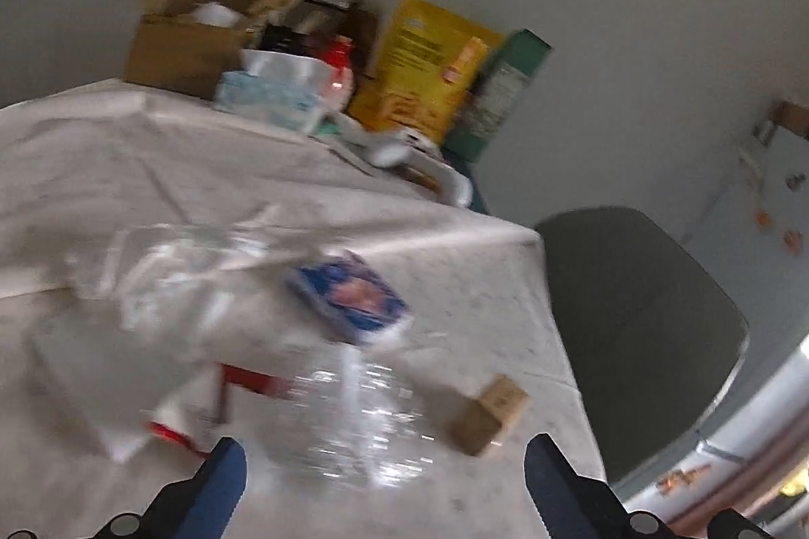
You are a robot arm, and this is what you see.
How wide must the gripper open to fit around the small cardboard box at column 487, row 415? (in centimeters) About 2.8 centimeters.
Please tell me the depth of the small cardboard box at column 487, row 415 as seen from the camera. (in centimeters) About 22.4 centimeters.
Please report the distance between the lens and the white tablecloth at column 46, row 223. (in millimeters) About 204 millimeters.
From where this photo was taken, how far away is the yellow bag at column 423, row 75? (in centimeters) About 66.0 centimeters.
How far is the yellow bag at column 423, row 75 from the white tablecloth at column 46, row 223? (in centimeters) About 67.7 centimeters.
